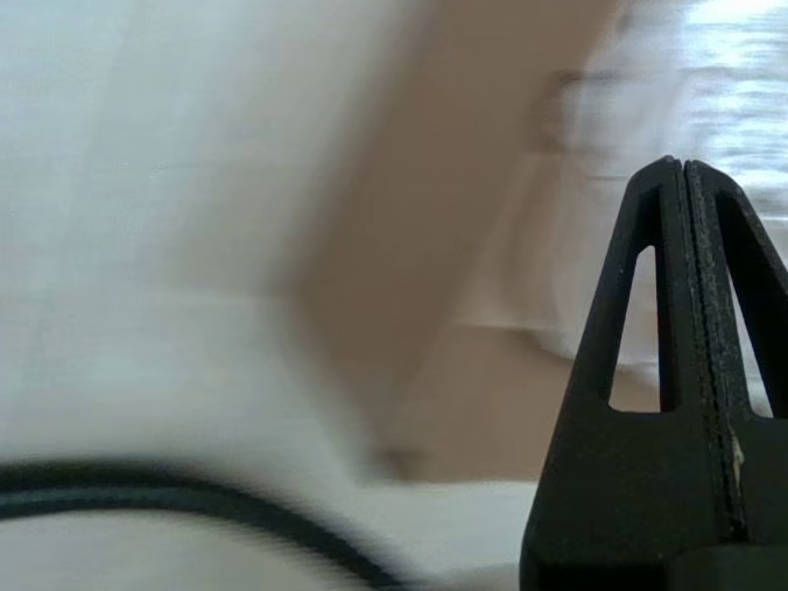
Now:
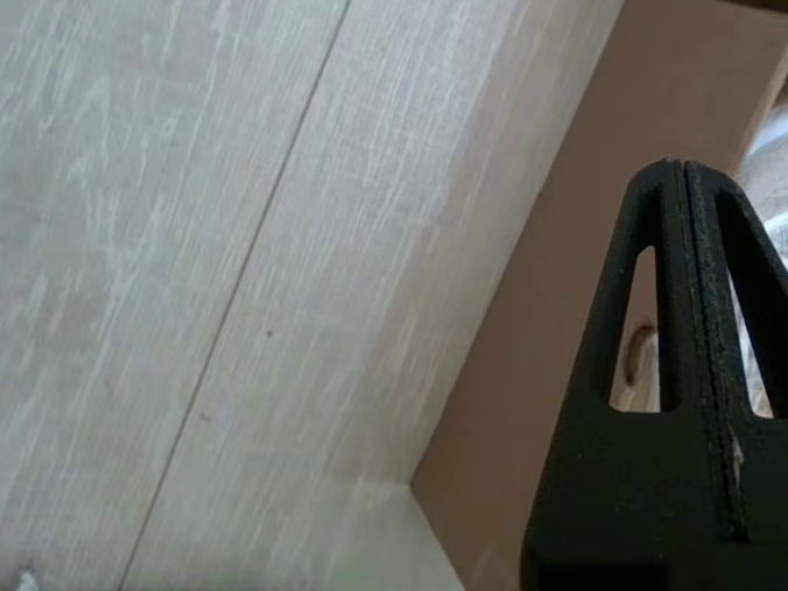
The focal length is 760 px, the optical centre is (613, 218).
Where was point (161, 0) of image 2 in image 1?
out of view
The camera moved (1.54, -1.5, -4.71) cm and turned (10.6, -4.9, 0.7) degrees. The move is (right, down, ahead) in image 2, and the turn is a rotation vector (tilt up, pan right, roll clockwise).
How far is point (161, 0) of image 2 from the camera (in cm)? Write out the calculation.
Match in image 1: out of view, so can't triangulate
Depth ≈ 26.4 cm
